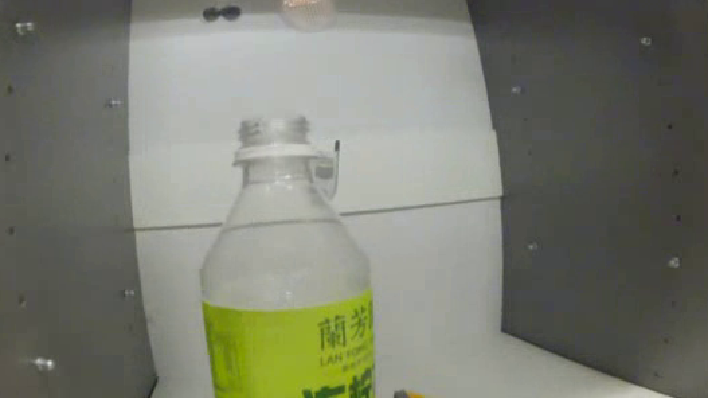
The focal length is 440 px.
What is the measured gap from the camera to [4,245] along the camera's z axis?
0.450 feet

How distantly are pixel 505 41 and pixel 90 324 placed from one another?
0.459m

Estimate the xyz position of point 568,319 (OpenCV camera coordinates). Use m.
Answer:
(0.204, 0.126, 0.351)

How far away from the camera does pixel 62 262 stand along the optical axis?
19.7 cm

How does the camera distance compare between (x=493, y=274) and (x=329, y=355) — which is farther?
(x=493, y=274)

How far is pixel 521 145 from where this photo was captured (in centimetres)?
40.9

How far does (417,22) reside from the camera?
0.436m

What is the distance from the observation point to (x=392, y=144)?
0.422 meters

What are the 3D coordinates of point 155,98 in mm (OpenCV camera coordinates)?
(-181, -105, 355)

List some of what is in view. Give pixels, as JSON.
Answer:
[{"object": "clear plastic bottle", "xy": [290, 335]}]

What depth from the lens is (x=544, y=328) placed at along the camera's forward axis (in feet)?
1.264

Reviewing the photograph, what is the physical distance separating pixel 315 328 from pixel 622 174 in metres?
0.273

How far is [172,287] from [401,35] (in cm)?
37.0

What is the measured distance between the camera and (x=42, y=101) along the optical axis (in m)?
0.178

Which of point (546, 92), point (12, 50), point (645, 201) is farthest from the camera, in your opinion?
point (546, 92)

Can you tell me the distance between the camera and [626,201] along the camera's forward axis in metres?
0.284

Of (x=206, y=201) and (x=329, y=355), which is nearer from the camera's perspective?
(x=329, y=355)

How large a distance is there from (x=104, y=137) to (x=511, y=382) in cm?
40.8
